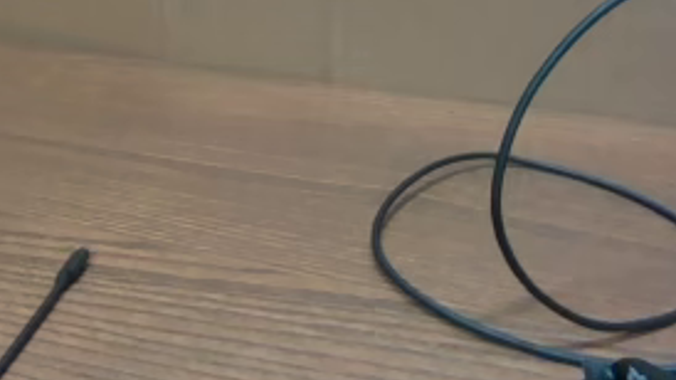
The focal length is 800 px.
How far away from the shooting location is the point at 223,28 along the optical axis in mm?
661

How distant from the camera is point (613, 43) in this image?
1.950ft

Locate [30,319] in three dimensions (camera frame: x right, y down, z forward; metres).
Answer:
(-0.150, 0.064, 0.382)

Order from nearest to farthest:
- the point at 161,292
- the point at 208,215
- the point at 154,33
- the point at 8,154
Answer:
the point at 161,292, the point at 208,215, the point at 8,154, the point at 154,33

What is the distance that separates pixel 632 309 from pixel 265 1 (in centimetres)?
35.9

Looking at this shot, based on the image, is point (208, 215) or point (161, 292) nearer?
point (161, 292)

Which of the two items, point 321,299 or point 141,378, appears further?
point 321,299

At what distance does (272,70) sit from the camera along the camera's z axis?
0.669m

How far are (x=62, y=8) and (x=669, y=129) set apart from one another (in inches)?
19.88

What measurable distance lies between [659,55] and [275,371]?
0.378 meters

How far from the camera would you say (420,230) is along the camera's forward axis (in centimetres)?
47.8

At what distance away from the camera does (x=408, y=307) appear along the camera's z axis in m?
0.417

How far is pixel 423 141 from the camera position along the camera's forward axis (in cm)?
57.5

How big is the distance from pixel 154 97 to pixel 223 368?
30.8 cm

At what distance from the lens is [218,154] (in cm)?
54.2

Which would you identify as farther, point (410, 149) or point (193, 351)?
point (410, 149)

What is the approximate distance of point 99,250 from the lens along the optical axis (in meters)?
0.440

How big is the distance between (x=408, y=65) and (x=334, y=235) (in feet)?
0.715

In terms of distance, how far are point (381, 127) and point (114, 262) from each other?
0.781 feet

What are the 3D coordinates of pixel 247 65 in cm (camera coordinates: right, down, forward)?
(-7.7, -10.6, 67.2)

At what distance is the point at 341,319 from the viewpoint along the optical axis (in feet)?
1.330

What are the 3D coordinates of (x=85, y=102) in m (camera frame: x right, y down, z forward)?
(-0.198, -0.068, 0.604)

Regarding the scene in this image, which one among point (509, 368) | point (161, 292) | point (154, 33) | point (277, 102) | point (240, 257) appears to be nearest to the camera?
point (509, 368)
